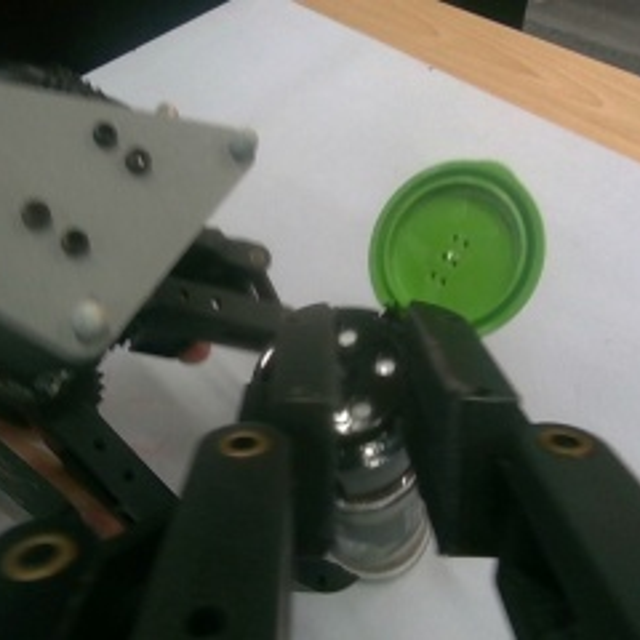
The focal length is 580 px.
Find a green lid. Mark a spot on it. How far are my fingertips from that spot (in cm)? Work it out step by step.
Where the fingertips would meet: pixel (361, 364), depth ≈ 11.2 cm
Green lid: pixel (457, 254), depth ≈ 12.7 cm
Ahead = object depth - fingertip depth = 12.7 - 11.2 = 1.5 cm
Right of the fingertips ≈ 2.2 cm
Down from the fingertips ≈ -2.3 cm
Distance = √(ahead² + right² + down²) = √(1.5² + 2.2² + (-2.3)²) = 3.5 cm
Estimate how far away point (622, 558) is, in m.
0.05
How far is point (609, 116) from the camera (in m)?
0.34
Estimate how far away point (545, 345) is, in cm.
23.7
